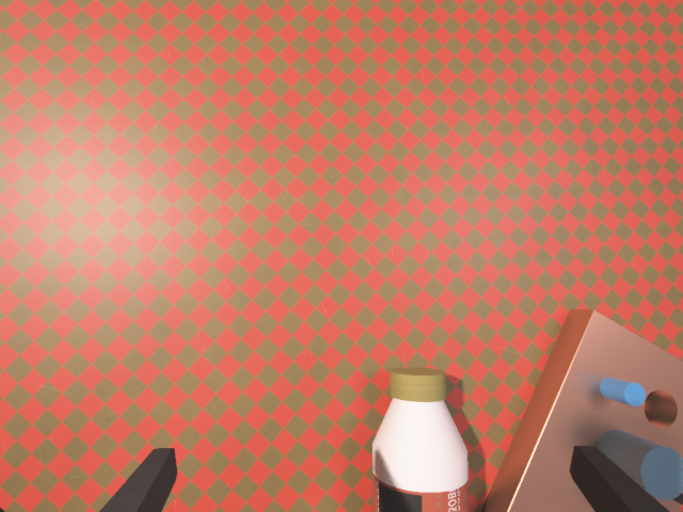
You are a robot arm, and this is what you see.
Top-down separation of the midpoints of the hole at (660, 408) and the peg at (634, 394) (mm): 33
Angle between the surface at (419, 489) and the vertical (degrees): 74
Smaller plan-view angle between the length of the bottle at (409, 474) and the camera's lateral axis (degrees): 90
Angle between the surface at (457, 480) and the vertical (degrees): 59
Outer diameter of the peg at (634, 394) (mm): 12
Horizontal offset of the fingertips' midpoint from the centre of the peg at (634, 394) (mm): 161
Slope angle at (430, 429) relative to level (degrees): 25
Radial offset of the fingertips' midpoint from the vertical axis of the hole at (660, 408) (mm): 193
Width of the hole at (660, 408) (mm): 21
